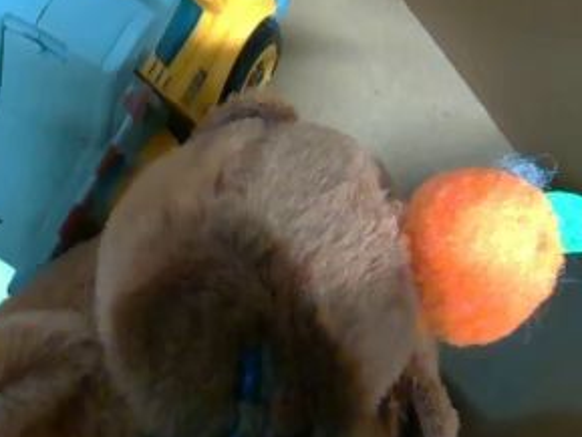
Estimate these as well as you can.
For the spot at pixel (526,111) versus the spot at pixel (73,236), the deeper object is the spot at pixel (526,111).
The camera is separated from the spot at pixel (41,33) by 13 cm.
The segment joining the spot at pixel (81,214) and the spot at pixel (526,111) has a length of 11 cm.
